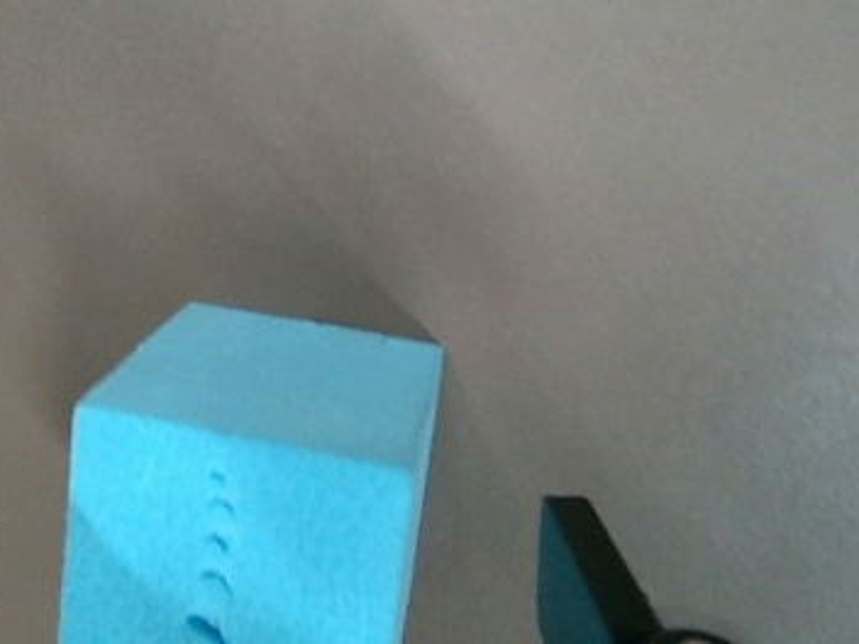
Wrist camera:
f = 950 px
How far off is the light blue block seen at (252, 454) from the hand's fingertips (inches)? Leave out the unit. 0.8
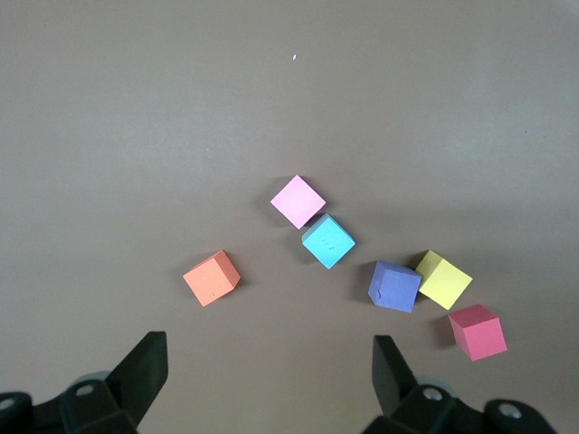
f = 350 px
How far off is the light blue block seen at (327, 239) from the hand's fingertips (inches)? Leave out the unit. 15.3
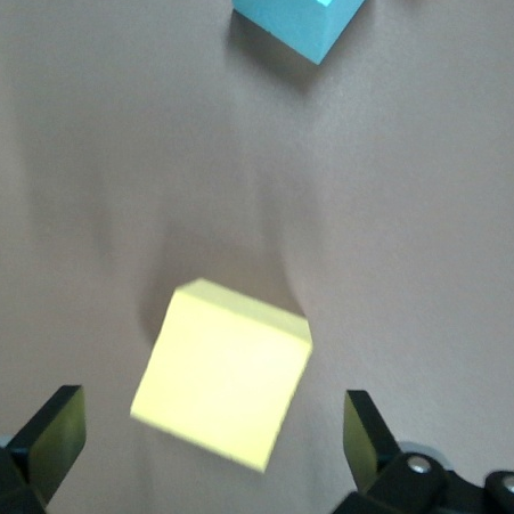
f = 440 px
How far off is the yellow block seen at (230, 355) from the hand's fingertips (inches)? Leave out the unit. 1.3
